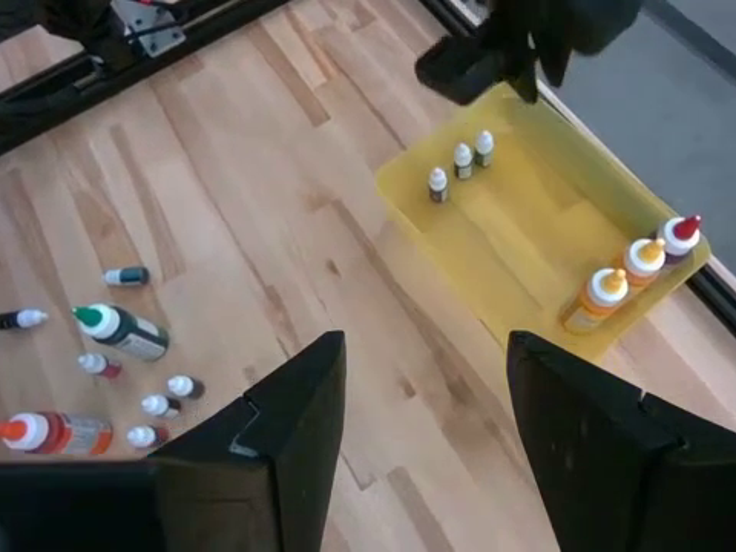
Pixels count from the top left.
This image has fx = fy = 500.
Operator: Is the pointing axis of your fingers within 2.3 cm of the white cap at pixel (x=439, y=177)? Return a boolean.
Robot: False
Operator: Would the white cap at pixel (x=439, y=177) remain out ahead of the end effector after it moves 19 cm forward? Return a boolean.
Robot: True
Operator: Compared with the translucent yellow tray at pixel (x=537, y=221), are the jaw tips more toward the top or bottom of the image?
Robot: Bottom
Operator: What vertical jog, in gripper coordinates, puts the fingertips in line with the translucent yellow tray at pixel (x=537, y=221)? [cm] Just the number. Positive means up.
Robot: -7.7
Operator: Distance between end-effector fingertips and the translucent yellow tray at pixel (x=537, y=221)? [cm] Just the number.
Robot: 43.5
